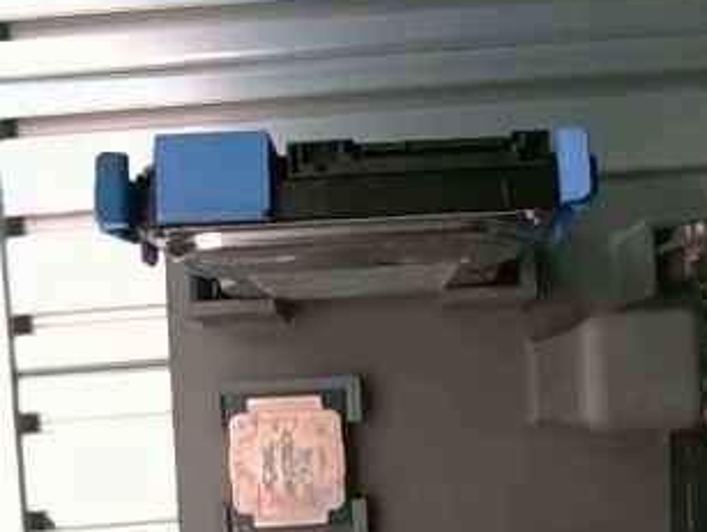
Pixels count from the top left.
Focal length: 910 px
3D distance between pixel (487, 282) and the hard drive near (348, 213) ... 0.11 metres
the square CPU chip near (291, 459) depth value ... 0.34 metres
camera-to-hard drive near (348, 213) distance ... 0.22 metres
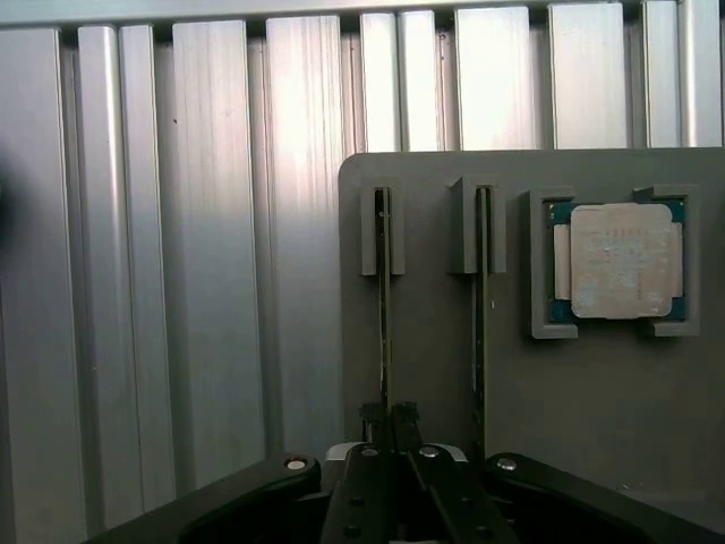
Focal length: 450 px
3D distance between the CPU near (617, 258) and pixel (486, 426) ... 0.08 metres
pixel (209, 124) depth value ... 0.19 metres
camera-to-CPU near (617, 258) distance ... 0.17 metres
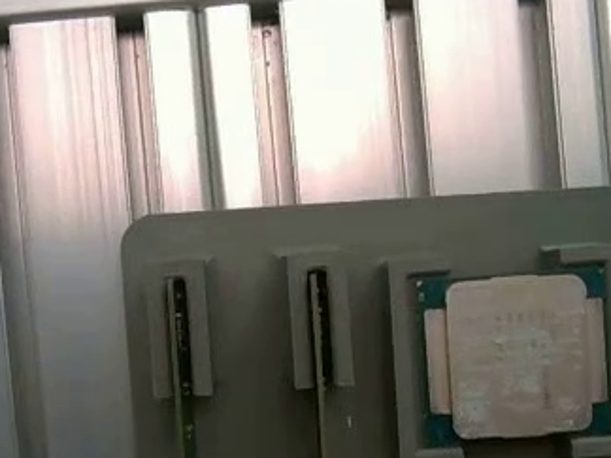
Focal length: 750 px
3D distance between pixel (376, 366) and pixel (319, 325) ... 0.03 metres
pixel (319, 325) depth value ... 0.19 metres
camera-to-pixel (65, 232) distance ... 0.21 metres
